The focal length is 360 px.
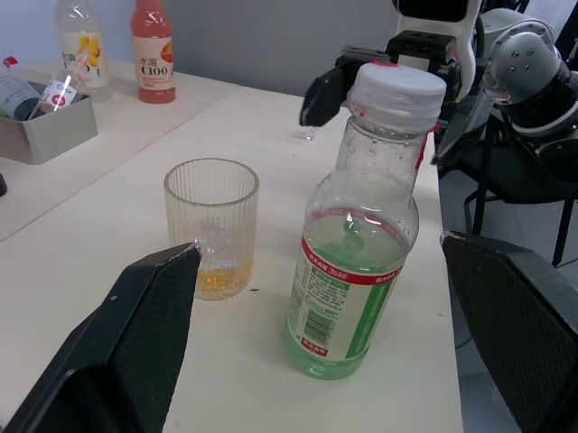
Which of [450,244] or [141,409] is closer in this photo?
[141,409]

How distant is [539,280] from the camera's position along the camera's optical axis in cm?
6.7

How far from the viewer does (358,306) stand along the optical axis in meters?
0.200

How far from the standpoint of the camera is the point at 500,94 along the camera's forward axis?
30.3 centimetres

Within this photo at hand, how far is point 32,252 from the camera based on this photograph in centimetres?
30.9

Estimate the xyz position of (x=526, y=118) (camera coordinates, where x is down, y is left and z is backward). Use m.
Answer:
(-0.087, -0.212, -0.311)

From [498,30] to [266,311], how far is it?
0.286 meters

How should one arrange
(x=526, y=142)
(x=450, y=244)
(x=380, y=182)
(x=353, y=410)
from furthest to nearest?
(x=526, y=142), (x=353, y=410), (x=380, y=182), (x=450, y=244)

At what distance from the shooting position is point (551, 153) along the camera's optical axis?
316 mm

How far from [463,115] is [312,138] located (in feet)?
1.231

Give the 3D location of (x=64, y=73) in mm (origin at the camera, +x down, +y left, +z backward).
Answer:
(-180, 281, -444)

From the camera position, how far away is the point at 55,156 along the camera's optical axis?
1.423 ft

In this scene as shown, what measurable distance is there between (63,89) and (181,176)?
280 millimetres

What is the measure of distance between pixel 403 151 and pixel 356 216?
0.134 feet

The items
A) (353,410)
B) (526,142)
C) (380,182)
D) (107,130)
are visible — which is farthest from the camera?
(107,130)

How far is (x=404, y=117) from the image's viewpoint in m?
0.150

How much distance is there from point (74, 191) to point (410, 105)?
370 millimetres

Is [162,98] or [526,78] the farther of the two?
[162,98]

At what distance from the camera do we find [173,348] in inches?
3.06

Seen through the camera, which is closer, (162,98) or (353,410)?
(353,410)

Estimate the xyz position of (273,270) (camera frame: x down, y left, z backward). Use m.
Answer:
(0.049, 0.013, -0.325)

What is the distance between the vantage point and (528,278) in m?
0.068

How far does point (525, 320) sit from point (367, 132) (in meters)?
0.110
